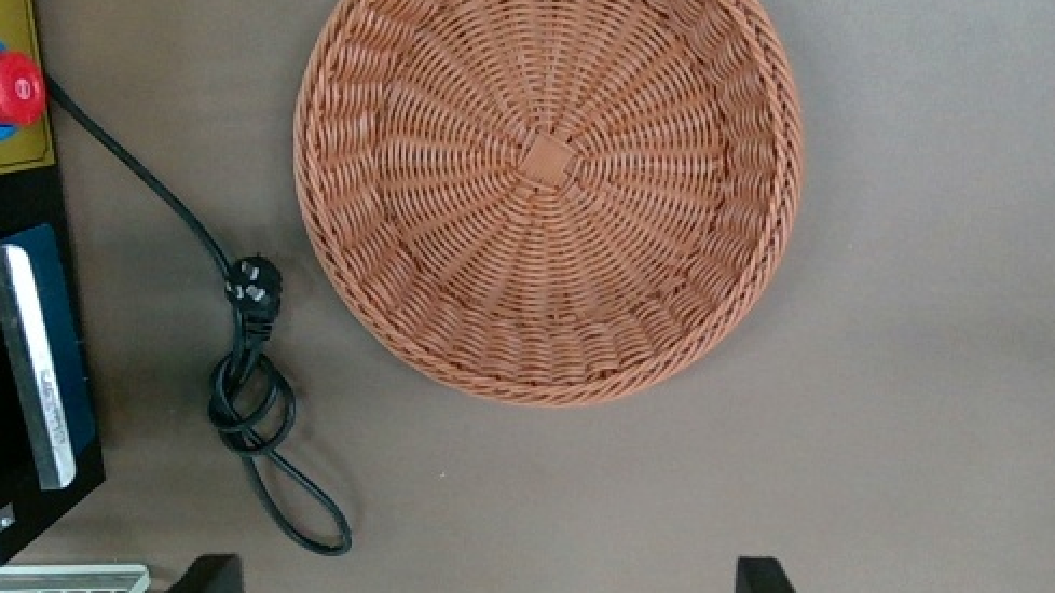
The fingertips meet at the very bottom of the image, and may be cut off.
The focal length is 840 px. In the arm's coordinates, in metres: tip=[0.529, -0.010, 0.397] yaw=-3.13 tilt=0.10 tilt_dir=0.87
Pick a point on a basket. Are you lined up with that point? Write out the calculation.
Basket: at (549, 147)
Where the gripper would land: (576, 239)
Error right in the picture ≈ -0.016 m
Error up in the picture ≈ 0.057 m
Picture right, in the arm's axes = (cos(yaw), sin(yaw)) = (cos(-3.13), sin(-3.13)) = (-1.000, -0.012)
Picture up, in the arm's axes = (-sin(yaw), cos(yaw)) = (0.012, -1.000)
Move = error right × picture right + error up × picture up = -0.016 × (-1.000, -0.012) + 0.057 × (0.012, -1.000) = (0.017, -0.057) m
Goal = tip + move = (0.529, -0.010) + (0.017, -0.057) = (0.546, -0.067) m
Length of the move = √(0.017² + (-0.057)²) = 0.059 m
Lined up (within 0.02 m)? 0.059 ≥ 0.02, so no
